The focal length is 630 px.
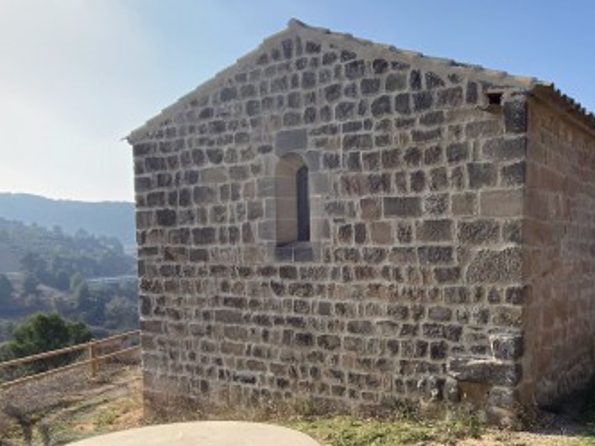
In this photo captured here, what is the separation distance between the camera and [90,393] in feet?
44.3

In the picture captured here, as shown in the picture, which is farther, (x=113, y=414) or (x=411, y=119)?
(x=113, y=414)

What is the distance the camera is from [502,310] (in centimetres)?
677

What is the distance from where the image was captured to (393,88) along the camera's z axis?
25.5 ft

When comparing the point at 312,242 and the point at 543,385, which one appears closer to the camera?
the point at 543,385

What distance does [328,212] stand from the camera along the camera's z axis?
8.44m

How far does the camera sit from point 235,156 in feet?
31.6

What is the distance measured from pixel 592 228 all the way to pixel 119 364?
11861 mm

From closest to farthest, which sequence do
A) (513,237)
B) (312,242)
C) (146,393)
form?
1. (513,237)
2. (312,242)
3. (146,393)

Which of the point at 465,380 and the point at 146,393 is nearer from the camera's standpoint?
the point at 465,380

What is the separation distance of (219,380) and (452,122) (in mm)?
5402

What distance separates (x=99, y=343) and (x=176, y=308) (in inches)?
190

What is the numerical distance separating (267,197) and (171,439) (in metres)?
5.35

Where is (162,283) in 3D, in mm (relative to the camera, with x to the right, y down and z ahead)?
(-2063, 1036, 10704)

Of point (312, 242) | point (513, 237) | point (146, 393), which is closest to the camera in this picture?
point (513, 237)

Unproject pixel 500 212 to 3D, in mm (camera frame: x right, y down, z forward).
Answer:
(2322, -125, 6843)

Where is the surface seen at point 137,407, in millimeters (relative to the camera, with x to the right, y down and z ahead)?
(-2715, 3305, 11552)

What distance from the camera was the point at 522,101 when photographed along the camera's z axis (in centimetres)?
669

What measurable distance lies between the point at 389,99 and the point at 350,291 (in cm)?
247

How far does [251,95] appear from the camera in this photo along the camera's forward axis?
370 inches

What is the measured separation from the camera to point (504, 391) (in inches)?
263

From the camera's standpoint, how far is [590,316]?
8.81 m

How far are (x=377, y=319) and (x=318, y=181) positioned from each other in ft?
6.62
